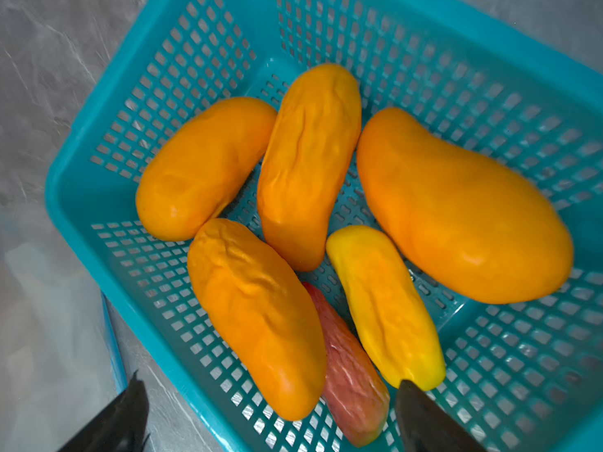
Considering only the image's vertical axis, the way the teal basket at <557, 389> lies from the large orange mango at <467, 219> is down.
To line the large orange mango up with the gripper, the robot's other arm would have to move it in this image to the left.
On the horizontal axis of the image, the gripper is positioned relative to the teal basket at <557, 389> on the left.
